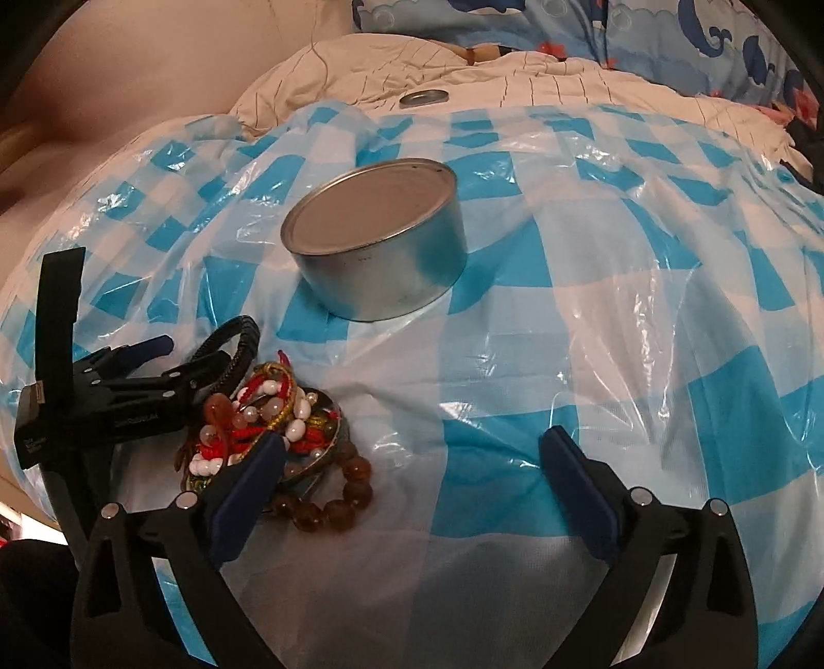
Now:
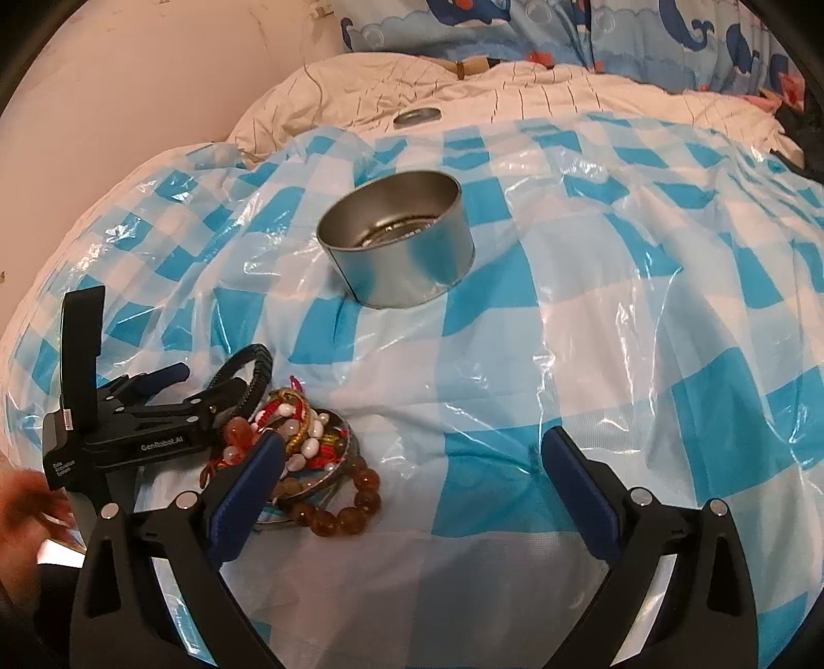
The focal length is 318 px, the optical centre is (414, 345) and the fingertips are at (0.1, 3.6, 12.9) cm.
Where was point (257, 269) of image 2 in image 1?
[250, 237]
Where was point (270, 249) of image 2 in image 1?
[265, 217]
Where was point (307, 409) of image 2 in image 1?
[294, 386]
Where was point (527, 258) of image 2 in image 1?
[540, 236]
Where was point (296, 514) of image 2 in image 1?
[276, 505]
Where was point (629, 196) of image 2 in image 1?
[644, 185]
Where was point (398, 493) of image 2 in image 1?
[392, 484]
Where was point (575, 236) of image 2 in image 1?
[590, 218]
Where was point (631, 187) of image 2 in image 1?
[646, 177]
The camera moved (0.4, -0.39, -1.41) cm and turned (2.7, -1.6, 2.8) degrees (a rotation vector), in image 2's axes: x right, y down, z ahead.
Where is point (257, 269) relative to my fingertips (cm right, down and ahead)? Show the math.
Same point in image 1: (250, 237)
Lens distortion: too large to triangulate
Depth ≈ 24.5 cm
Right of the camera ≈ -13.6 cm
Down from the camera ≈ -6.6 cm
From the fingertips = (right, down, depth) − fingertips = (-13.6, -6.6, 24.5) − (0.1, 3.6, 12.9) = (-13.7, -10.2, 11.6) cm
Between the fingers? no
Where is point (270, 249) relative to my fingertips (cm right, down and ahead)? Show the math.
Same point in image 1: (265, 217)
Lens distortion: too large to triangulate
Depth ≈ 24.7 cm
Right of the camera ≈ -12.5 cm
Down from the camera ≈ -8.3 cm
From the fingertips = (right, down, depth) − fingertips = (-12.5, -8.3, 24.7) − (0.1, 3.6, 12.9) = (-12.6, -11.9, 11.8) cm
Between the fingers? no
